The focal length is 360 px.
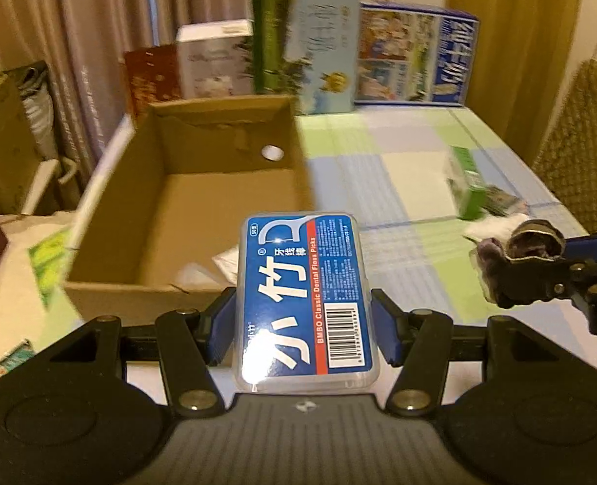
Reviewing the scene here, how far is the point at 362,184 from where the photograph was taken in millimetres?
554

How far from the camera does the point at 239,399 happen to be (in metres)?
0.064

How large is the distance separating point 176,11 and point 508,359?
5.272 feet

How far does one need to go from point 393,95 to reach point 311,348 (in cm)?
73.3

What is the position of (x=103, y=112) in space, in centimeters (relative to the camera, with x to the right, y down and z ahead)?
(-93.0, -59.1, 146.0)

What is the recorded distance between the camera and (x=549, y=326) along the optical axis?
1.181 ft

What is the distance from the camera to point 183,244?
1.510ft

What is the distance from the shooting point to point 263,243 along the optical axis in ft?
0.513

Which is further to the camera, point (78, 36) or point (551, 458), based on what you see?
point (78, 36)

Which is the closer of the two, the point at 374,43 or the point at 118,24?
the point at 374,43

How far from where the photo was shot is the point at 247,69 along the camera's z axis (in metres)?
0.613

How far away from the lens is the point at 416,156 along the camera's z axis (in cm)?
61.4

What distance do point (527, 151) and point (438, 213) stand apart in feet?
2.737

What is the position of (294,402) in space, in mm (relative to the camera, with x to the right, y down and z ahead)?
(-1, 30, 64)

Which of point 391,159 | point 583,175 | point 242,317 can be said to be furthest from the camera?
point 583,175

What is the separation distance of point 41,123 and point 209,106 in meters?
1.213

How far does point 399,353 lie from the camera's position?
0.102 m

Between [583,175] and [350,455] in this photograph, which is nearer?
[350,455]

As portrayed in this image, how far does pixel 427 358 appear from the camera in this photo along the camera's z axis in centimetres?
7.7

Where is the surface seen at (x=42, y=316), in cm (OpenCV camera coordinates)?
(-56.5, 17.8, 64.8)

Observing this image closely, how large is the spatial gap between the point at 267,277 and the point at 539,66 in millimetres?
1127

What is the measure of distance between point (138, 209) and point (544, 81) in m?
1.153

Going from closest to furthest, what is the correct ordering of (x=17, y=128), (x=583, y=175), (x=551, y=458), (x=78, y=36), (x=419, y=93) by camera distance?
1. (x=551, y=458)
2. (x=419, y=93)
3. (x=583, y=175)
4. (x=17, y=128)
5. (x=78, y=36)
